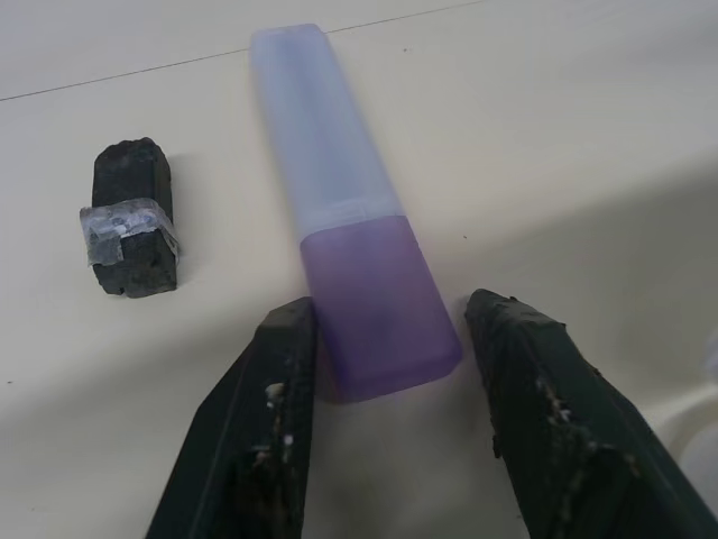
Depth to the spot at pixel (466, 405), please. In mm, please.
Roughly 97 mm.

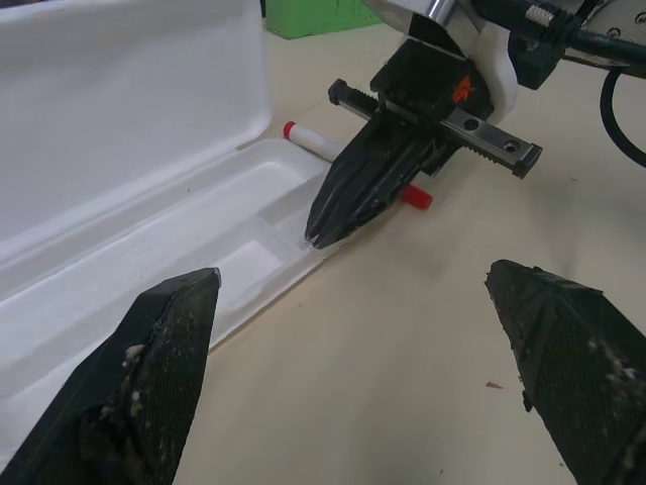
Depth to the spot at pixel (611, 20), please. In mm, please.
Roughly 188 mm.

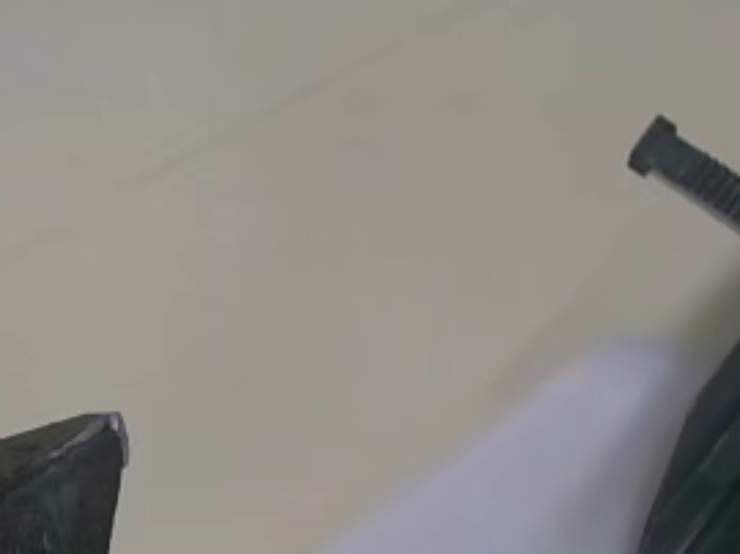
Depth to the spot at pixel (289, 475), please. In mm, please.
Roughly 281 mm.

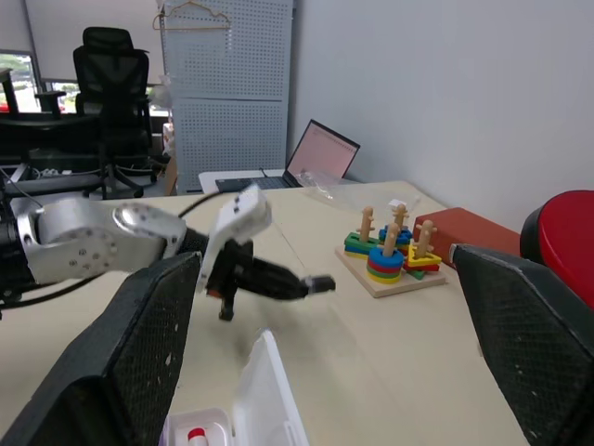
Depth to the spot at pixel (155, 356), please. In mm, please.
Roughly 72 mm.

